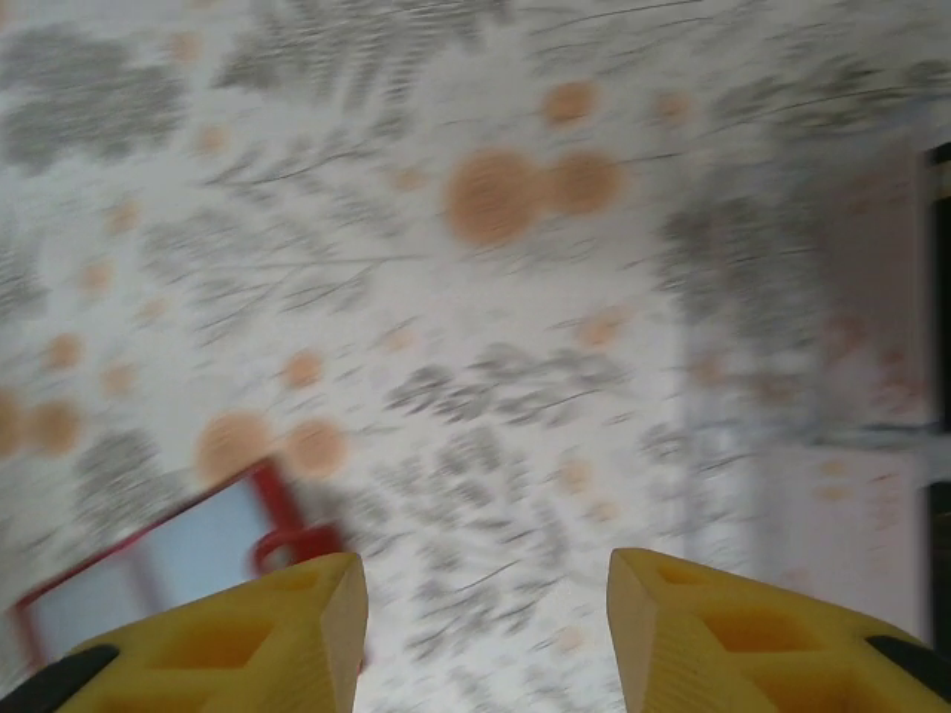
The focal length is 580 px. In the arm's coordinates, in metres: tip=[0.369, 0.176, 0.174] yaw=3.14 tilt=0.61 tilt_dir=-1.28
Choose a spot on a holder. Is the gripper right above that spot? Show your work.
Holder: pixel (165, 572)
Spot straight below the gripper: (558, 491)
Error right in the picture ≈ -0.191 m
Error up in the picture ≈ -0.038 m
Picture right, in the arm's axes = (cos(yaw), sin(yaw)) = (cos(3.14), sin(3.14)) = (-1.000, 0.002)
Picture up, in the arm's axes = (-sin(yaw), cos(yaw)) = (-0.002, -1.000)
Move = error right × picture right + error up × picture up = -0.191 × (-1.000, 0.002) + (-0.038) × (-0.002, -1.000) = (0.191, 0.038) m
New position = tip + move = (0.369, 0.176) + (0.191, 0.038) = (0.560, 0.214) m
Length of the move = √(0.191² + 0.038²) = 0.195 m
Lined up (within 0.02 m)? 0.195 ≥ 0.02, so no
